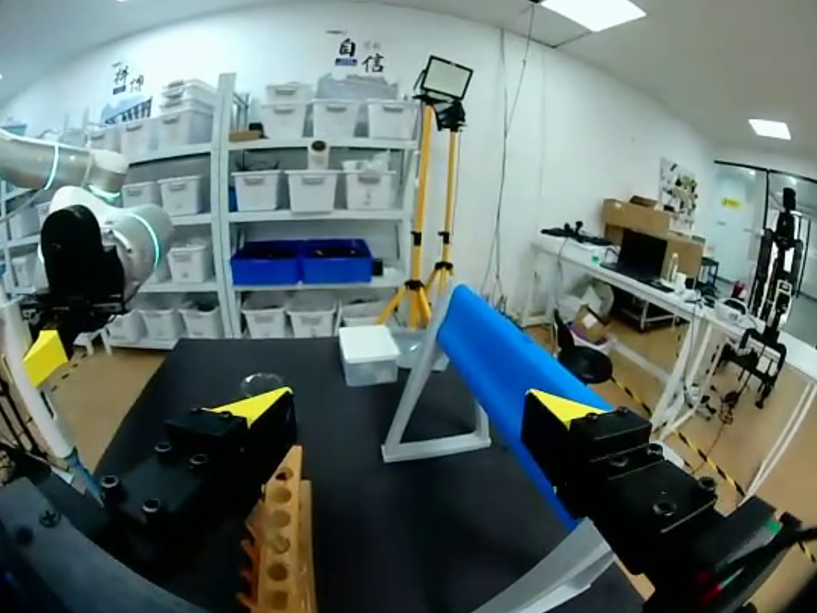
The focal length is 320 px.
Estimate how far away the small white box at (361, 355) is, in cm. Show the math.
Real size ≈ 10.2 cm
Opposite edges: (342, 358), (397, 352)
Size in the image = √((397 − 342)² + (358 − 352)²) = 55 px
Depth = focal length × real size ÷ size in the image = 320 × 10.2 ÷ 55 = 59.3 cm
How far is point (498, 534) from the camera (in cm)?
28.8
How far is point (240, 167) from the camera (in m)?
1.814
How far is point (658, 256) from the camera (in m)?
1.526
